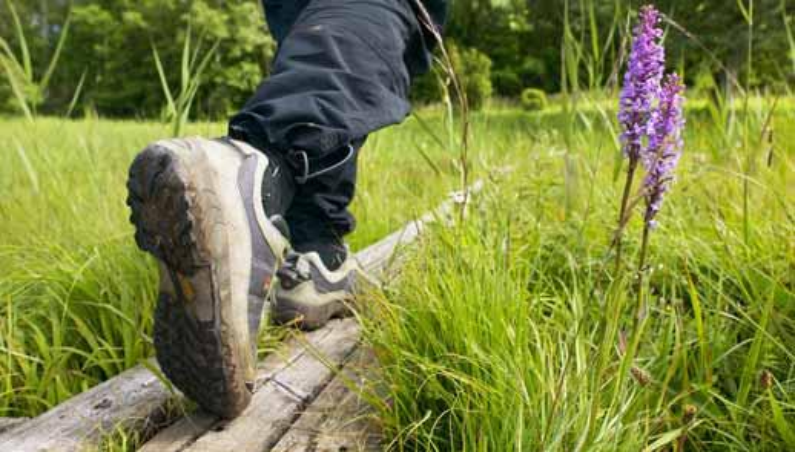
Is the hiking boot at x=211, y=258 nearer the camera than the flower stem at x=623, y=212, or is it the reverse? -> the flower stem
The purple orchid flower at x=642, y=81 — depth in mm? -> about 805 mm
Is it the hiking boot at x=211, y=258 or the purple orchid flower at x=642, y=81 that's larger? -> the hiking boot
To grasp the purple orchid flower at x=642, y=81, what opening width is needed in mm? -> about 31 mm
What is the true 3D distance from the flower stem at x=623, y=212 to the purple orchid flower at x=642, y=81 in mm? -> about 159 mm
